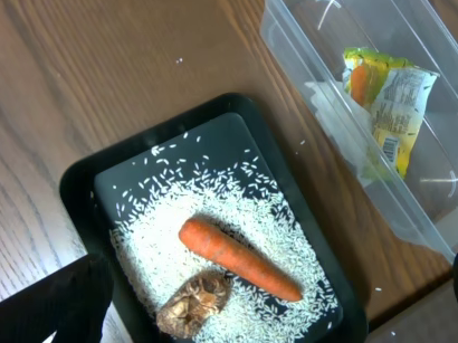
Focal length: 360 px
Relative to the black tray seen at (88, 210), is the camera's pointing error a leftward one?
No.

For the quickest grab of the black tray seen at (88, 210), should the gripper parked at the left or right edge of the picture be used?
Left.

